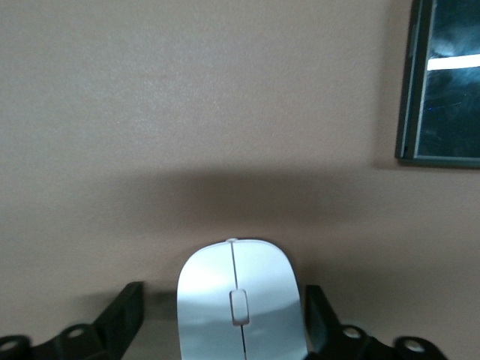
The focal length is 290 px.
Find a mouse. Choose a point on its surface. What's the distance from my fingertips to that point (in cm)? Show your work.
Where the fingertips would meet: pixel (224, 293), depth: about 16.4 cm
Mouse: pixel (238, 307), depth: about 13.5 cm
Forward = object depth - fingertip depth = 13.5 - 16.4 = -2.9 cm
Right of the fingertips: about 0.9 cm
Down from the fingertips: about -0.4 cm
Straight-line distance = sqrt(forward^2 + right^2 + down^2) = sqrt((-2.9)^2 + 0.9^2 + (-0.4)^2) = 3.1 cm
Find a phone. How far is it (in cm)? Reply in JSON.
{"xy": [439, 124], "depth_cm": 13.4}
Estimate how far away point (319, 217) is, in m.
0.147
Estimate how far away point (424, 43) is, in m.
0.129
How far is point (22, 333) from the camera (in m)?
0.144
